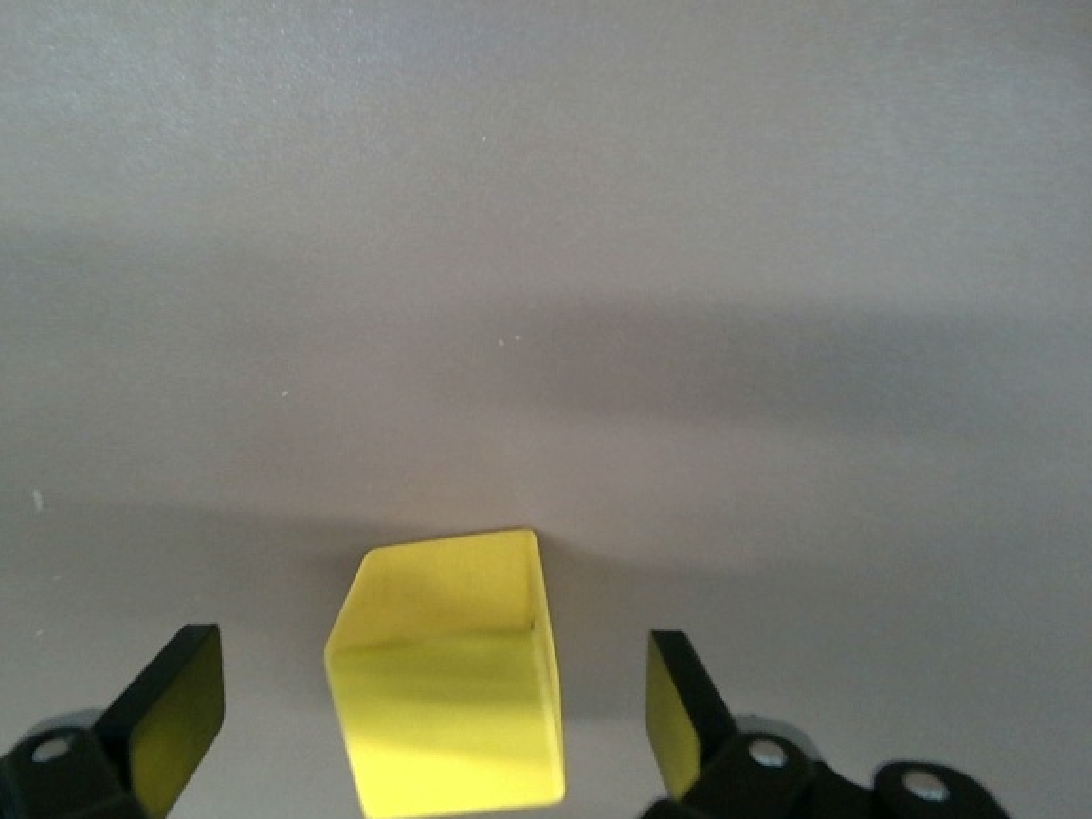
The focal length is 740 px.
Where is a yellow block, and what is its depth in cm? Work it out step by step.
Pixel: (440, 662)
Edges: (333, 691), (555, 664)
Size in pixels = sqrt((555 - 333)**2 + (691 - 664)**2) = 224 px
Actual size ~ 5.1 cm
Distance from the camera = focal length * actual size / size in pixels = 740 * 5.1 / 224 = 16.8 cm
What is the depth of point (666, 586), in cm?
21.1
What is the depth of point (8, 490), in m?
0.212
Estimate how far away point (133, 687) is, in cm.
12.4
